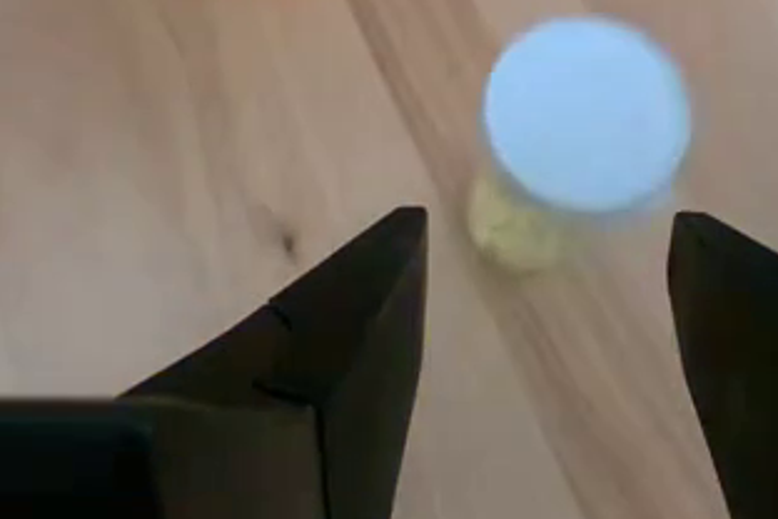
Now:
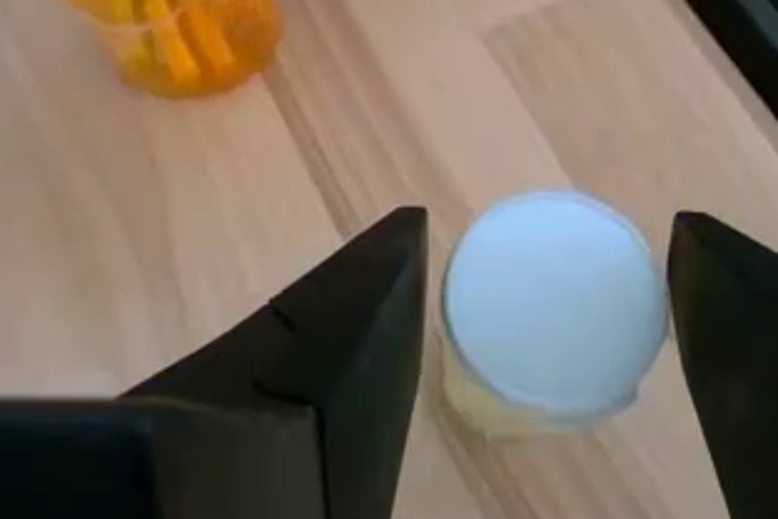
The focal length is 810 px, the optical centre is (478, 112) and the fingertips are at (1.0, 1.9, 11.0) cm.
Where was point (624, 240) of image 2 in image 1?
[662, 62]
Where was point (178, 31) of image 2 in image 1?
out of view
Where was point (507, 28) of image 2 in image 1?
out of view
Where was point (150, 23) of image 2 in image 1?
out of view
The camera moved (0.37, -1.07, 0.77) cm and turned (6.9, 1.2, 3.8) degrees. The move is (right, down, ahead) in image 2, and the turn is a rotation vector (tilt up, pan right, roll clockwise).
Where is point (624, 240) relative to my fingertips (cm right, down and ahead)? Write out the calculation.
Match in image 1: (662, 62)
Lens distortion: small
Corrected for the turn = (662, 62) rotated by (-6.9, -1.2, -3.8) degrees = (644, 148)
Parallax in y = 148 - 240 = -92 px
Pixels from centre = 148 - 112 = 36 px
Depth = (focal length * move down - pixels from centre * move ahead) / parallax = (810 * (-1.07) - 36 * 0.77) / (-92) = (-866.7 - 27.72) / (-92) = -894.42 / (-92) = 9.7 cm
Right of the camera = (x - centre x) * depth / focal length = (624 - 478) * 9.7 / 810 = 1.7 cm
Down from the camera = (y - centre y) * depth / focal length = (240 - 112) * 9.7 / 810 = 1.5 cm
From the fingertips = (right, down, depth) - fingertips = (1.7, 1.5, 9.7) - (1.0, 1.9, 11.0) = (0.7, -0.4, -1.3) cm
Would the fingertips close on that exact spot? yes
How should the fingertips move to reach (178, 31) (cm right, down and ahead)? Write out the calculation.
Match in image 1: out of view, so can't triangulate
Estimated depth ≈ 15.1 cm
Right of the camera = (x - centre x) * depth / focal length = (178 - 478) * 15.1 / 810 = -5.6 cm
Down from the camera = (y - centre y) * depth / focal length = (31 - 112) * 15.1 / 810 = -1.5 cm
From the fingertips = (right, down, depth) - fingertips = (-5.6, -1.5, 15.1) - (1.0, 1.9, 11.0) = (-6.6, -3.4, 4.1) cm
Would the fingertips close on that exact spot? no
